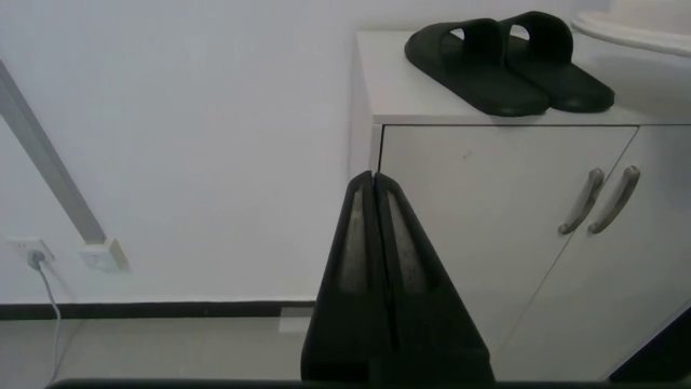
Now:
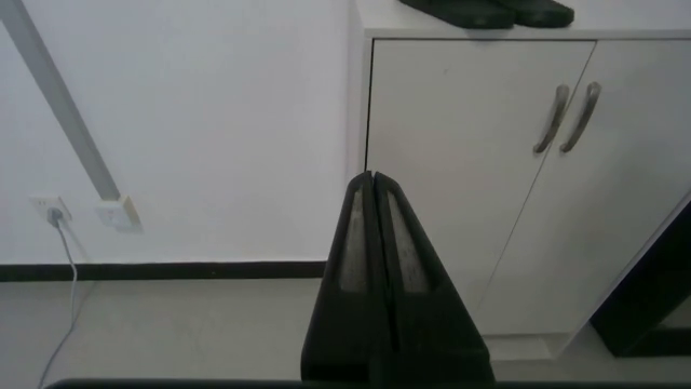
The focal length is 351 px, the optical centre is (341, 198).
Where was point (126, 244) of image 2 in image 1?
[113, 285]
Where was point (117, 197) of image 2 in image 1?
[102, 240]
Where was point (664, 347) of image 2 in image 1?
out of view
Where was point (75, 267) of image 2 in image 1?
[56, 307]
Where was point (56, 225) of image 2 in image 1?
[37, 267]
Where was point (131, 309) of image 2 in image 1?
[118, 352]
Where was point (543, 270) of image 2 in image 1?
[559, 337]
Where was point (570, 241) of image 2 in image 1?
[590, 312]
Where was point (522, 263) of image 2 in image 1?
[536, 331]
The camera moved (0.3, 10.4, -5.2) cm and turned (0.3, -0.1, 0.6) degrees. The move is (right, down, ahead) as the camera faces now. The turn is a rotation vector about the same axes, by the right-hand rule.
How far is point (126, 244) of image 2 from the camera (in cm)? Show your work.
Match in image 1: (113, 285)
Lens distortion: small
Without the rotation = (113, 285) rotated by (-0.3, 0.1, -0.6) degrees = (115, 289)
Disparity in y = 289 − 244 = 45 px
Pixels from centre = 289 − 198 = 91 px
Depth = (focal length × move down − pixels from centre × move ahead) ÷ disparity = (351 × 10.4 − 91 × (-5.2)) ÷ 45 = (3650.4 − (-473.2)) ÷ 45 = 4123.6 ÷ 45 = 91.6 cm
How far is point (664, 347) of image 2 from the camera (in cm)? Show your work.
Match in image 1: out of view, so can't triangulate
Estimated depth ≈ 88.6 cm
